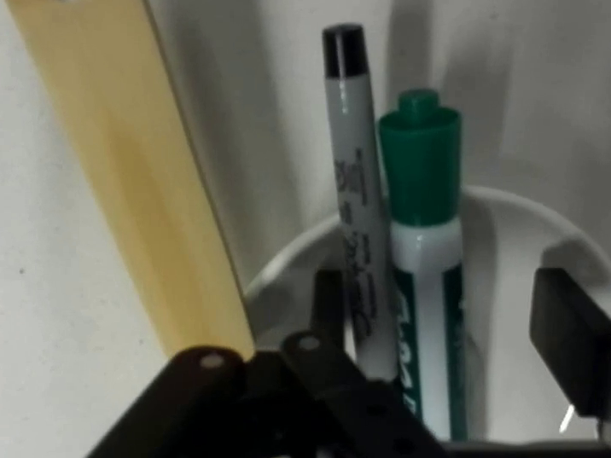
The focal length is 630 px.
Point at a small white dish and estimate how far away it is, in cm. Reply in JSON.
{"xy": [522, 255], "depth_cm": 18.1}
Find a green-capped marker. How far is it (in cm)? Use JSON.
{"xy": [424, 255], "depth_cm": 15.6}
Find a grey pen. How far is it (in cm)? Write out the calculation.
Pixel: (358, 194)
Edges: (338, 208), (386, 204)
Span in pixels = sqrt((386 - 338)**2 + (208 - 204)**2) = 48 px
True span ~ 1.2 cm
Distance = focal length * true span / span in pixels = 630 * 1.2 / 48 = 15.8 cm
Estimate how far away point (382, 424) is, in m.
0.091
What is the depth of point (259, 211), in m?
0.171
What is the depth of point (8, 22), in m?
0.149
